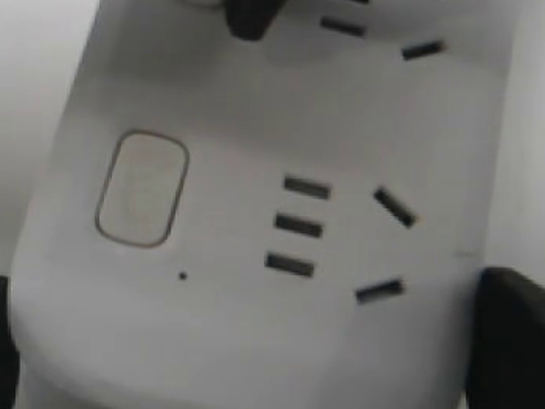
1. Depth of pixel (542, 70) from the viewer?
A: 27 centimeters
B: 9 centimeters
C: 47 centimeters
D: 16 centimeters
D: 16 centimeters
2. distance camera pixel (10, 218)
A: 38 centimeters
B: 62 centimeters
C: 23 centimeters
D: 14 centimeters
D: 14 centimeters
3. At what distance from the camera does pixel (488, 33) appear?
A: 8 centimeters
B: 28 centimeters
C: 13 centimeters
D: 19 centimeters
C: 13 centimeters
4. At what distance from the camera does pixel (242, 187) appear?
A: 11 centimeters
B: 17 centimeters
A: 11 centimeters
